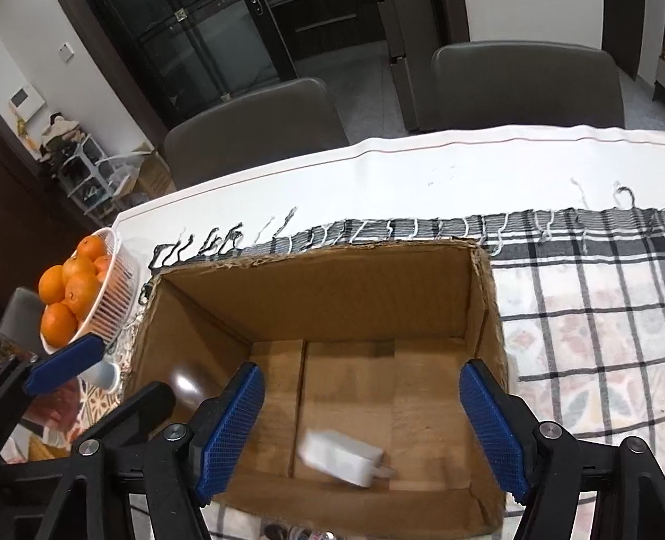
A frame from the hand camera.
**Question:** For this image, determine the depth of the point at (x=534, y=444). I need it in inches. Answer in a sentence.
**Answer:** From where the picture was taken, the point at (x=534, y=444) is about 2.5 in away.

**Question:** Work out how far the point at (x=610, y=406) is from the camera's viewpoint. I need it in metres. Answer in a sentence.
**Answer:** The point at (x=610, y=406) is at a depth of 0.190 m.

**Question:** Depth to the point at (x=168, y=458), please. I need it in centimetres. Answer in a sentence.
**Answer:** Relative to the camera, the point at (x=168, y=458) sits at a depth of 6.4 cm.

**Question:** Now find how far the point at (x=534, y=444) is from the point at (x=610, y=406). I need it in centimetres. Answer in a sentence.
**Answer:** In the real scene, the point at (x=610, y=406) and the point at (x=534, y=444) are separated by 24.2 cm, point to point.

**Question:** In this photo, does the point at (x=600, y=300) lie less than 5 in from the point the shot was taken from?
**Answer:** no

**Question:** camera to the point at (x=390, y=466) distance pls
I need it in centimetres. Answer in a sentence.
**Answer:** The camera is separated from the point at (x=390, y=466) by 23.0 cm.

